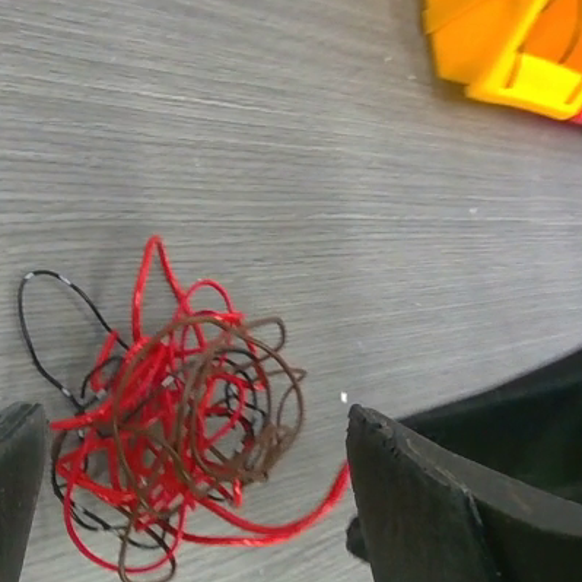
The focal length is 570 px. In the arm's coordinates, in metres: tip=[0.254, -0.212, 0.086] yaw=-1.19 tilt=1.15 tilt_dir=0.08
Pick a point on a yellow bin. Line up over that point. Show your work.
Yellow bin: at (509, 70)
Going straight down, the gripper lands at: (128, 429)
Error right in the image ~ 0.228 m
Error up in the image ~ 0.210 m
Image right, in the arm's axes = (cos(yaw), sin(yaw)) = (cos(-1.19), sin(-1.19)) = (0.372, -0.928)
Image up, in the arm's axes = (-sin(yaw), cos(yaw)) = (0.928, 0.372)
Move = error right * image right + error up * image up = 0.228 * (0.372, -0.928) + 0.210 * (0.928, 0.372) = (0.280, -0.133) m
Target = tip + move = (0.254, -0.212) + (0.280, -0.133) = (0.534, -0.345) m
Length of the move = sqrt(0.280**2 + (-0.133)**2) = 0.310 m
Lined up before the move (within 0.02 m)? 0.310 >= 0.02, so no
